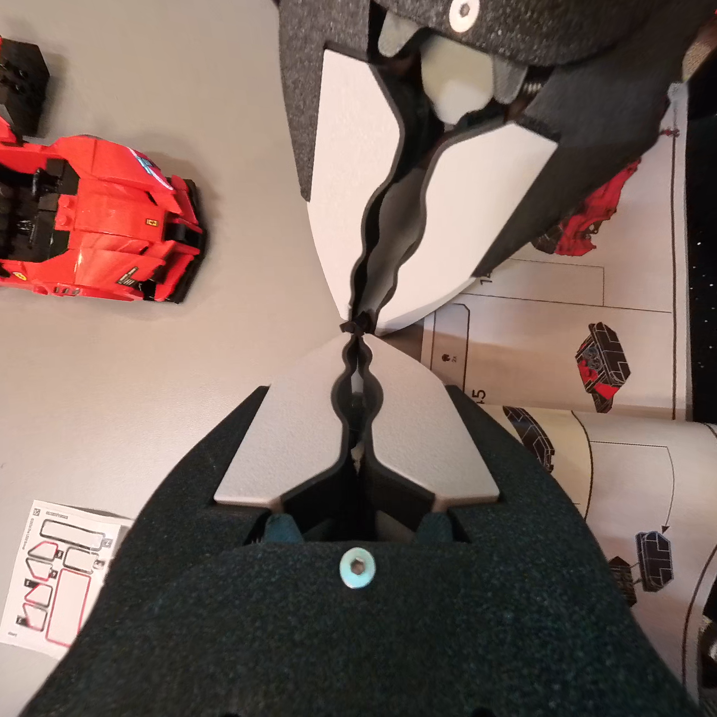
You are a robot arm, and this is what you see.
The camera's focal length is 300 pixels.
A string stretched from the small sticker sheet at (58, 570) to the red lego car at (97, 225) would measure 16 cm.
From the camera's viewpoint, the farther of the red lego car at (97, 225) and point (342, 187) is the red lego car at (97, 225).
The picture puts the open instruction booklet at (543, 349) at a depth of 15 cm.
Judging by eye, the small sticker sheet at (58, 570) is 14 cm from the camera.
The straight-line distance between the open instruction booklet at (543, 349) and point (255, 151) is 18 cm.
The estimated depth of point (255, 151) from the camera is 16 cm.
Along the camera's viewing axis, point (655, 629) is 13 cm out.
